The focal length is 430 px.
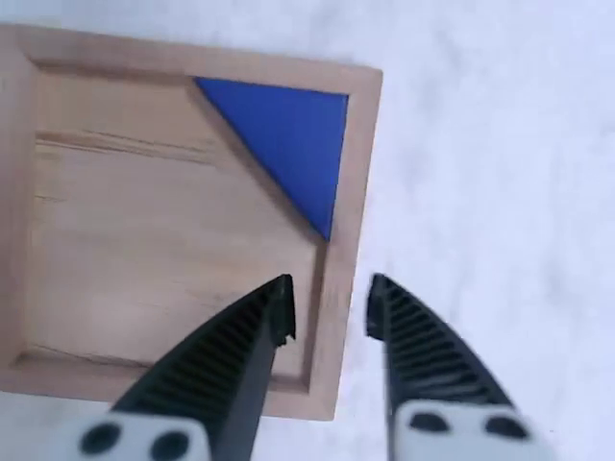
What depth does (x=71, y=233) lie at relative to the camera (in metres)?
0.14

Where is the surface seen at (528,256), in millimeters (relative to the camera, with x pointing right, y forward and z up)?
(70, 145, -9)

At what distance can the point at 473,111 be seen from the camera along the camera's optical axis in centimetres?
13.8

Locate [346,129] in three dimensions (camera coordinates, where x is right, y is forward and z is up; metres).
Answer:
(0.009, 0.136, 0.032)

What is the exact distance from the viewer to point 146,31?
0.439 feet

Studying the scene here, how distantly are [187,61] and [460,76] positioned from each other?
0.09 metres

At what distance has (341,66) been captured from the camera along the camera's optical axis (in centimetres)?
13.5

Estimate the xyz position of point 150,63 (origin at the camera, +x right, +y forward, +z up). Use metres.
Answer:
(-0.052, 0.134, 0.051)

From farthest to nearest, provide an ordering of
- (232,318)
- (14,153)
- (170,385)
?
(14,153), (232,318), (170,385)

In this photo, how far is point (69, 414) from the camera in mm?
149

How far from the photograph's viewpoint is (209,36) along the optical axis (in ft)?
0.44

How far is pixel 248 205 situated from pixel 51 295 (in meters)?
0.07

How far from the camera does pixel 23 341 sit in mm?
143

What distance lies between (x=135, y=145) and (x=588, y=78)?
145 mm

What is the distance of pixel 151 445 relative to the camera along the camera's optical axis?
0.229 ft

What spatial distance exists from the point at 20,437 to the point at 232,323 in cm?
10.7

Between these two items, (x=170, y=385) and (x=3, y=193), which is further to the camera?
(x=3, y=193)

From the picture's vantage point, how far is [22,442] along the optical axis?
0.493 ft

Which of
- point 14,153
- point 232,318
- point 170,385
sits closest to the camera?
point 170,385

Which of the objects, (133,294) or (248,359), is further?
(133,294)

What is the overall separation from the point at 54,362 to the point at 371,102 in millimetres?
135

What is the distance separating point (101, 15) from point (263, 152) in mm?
64
